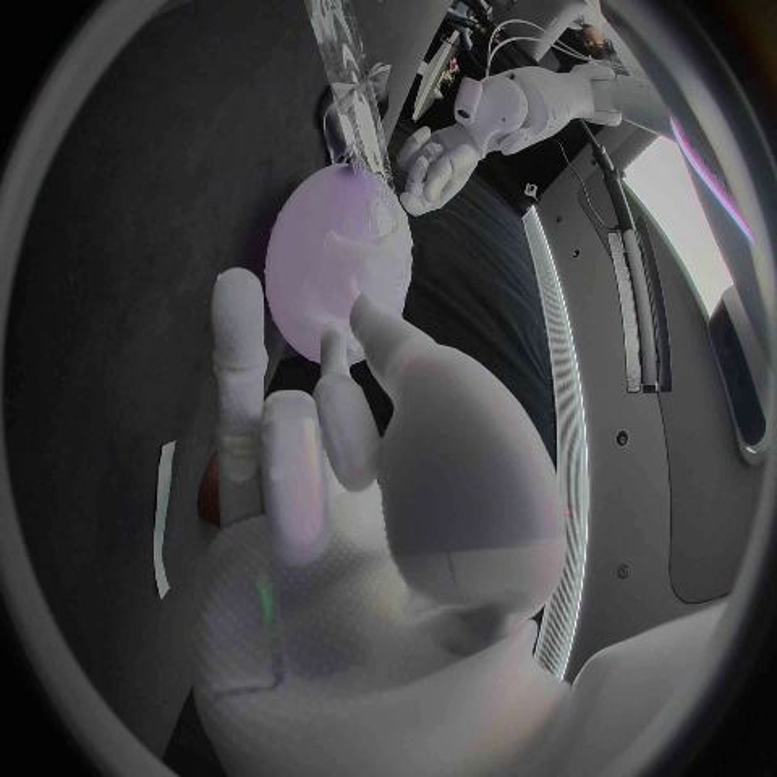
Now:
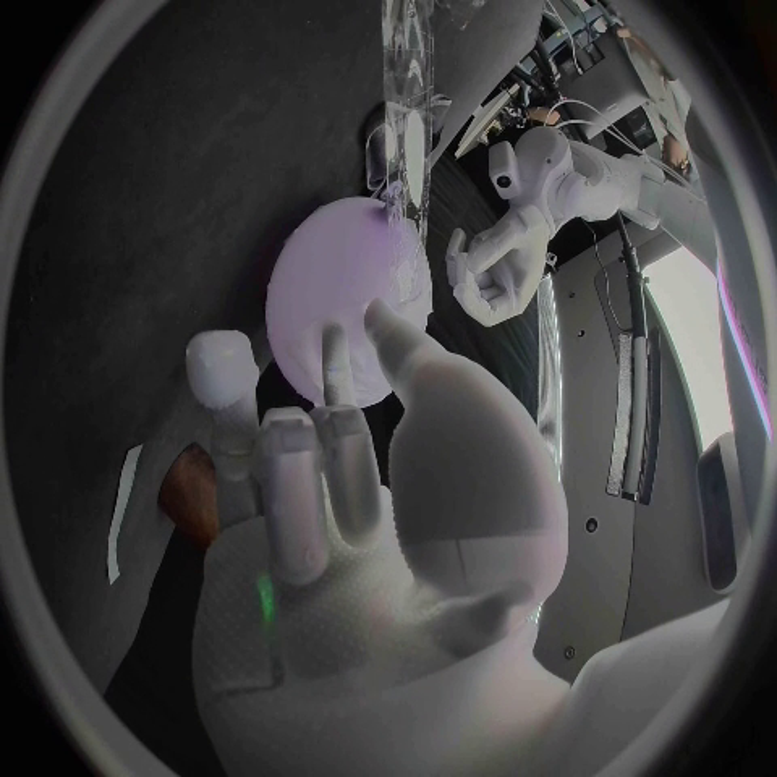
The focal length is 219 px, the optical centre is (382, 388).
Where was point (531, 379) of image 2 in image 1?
[536, 313]
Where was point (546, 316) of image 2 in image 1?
[537, 246]
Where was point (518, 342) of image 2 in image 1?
[515, 280]
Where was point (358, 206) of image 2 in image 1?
[328, 172]
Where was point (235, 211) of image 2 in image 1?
[227, 206]
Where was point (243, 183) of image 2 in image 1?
[230, 181]
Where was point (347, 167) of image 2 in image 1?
[311, 151]
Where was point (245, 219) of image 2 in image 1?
[235, 212]
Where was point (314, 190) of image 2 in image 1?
[288, 178]
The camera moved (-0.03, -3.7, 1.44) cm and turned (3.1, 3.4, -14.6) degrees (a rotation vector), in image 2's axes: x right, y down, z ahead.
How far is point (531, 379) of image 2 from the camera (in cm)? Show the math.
Match in image 1: (536, 313)
Lens distortion: too large to triangulate
Estimated depth ~ 160.9 cm
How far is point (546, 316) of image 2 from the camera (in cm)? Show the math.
Match in image 1: (537, 246)
Lens distortion: too large to triangulate
Estimated depth ~ 198.9 cm
